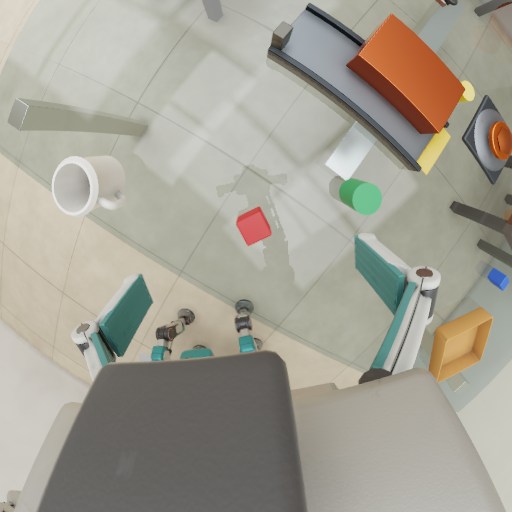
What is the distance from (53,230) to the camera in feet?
3.887

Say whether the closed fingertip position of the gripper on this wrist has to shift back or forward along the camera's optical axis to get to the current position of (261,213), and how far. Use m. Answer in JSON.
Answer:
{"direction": "forward", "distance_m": 0.191}

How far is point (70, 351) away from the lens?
1.520 meters

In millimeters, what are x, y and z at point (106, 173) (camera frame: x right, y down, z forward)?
(-211, -116, 319)

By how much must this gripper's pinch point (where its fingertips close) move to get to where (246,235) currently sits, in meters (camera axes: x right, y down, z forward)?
(-0.008, -0.039, 0.201)

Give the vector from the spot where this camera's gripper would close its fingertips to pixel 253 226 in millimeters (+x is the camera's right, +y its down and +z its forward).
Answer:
(2, -51, 196)

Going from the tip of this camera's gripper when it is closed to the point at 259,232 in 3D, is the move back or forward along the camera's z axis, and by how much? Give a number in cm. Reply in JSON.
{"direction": "forward", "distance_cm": 20.0}

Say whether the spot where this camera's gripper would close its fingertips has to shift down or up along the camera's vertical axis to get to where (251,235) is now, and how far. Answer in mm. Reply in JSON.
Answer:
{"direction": "up", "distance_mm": 39}

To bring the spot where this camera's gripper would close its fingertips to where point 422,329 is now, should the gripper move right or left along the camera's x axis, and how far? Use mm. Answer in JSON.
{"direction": "right", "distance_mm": 70}

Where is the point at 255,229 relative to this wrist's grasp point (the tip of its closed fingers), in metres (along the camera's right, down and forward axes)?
(0.005, -0.047, 0.198)

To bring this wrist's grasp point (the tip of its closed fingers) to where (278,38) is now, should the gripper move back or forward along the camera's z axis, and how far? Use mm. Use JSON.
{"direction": "forward", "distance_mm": 78}

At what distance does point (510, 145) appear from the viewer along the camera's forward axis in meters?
0.290

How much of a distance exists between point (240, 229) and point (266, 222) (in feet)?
0.124

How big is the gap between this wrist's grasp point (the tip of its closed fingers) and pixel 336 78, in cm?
32.0

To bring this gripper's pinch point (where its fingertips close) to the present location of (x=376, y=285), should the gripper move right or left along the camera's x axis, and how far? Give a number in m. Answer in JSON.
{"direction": "right", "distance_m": 0.074}

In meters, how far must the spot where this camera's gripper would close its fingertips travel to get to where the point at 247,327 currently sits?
0.930

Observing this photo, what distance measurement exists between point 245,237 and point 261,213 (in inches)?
1.62

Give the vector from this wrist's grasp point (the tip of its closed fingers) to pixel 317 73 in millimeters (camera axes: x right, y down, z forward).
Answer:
(92, -268, 132)

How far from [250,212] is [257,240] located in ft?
0.141

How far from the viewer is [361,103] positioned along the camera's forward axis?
12.59 inches
